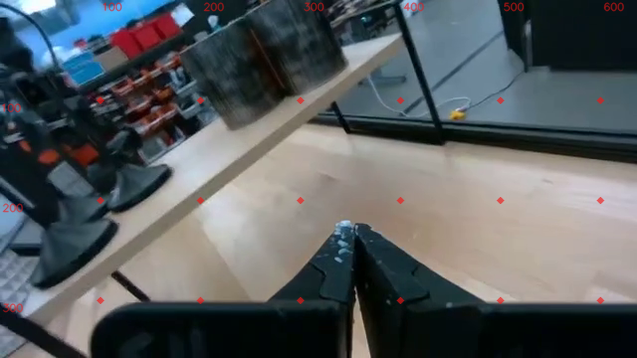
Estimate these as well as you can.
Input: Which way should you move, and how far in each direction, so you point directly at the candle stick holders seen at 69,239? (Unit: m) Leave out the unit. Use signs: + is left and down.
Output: [0.200, 0.070]
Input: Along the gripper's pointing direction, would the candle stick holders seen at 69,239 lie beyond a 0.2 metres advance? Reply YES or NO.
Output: NO
